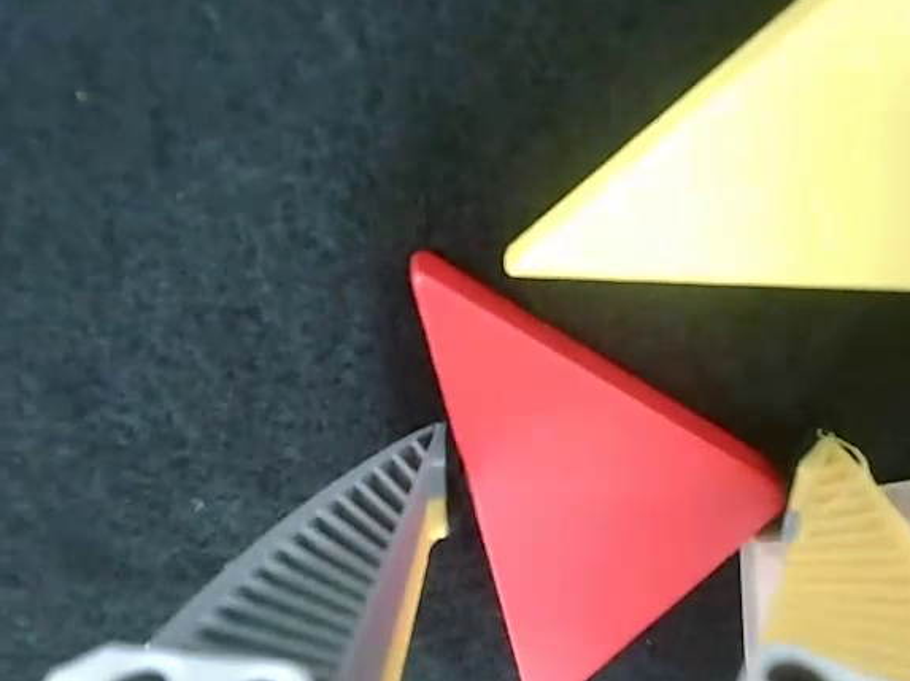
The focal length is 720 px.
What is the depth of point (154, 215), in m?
0.095
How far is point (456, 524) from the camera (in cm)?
11.9
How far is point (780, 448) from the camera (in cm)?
11.0
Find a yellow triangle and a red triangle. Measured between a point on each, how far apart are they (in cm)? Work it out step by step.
Yellow triangle: at (823, 165), depth ~ 7.5 cm
Red triangle: at (570, 499), depth ~ 10.7 cm
Difference across the image ~ 4.7 cm
Depth difference = 10.7 - 7.5 = 3.2 cm
Straight-line distance = sqrt(difference across the image**2 + depth difference**2) = sqrt(4.7**2 + 3.2**2) = 5.7 cm
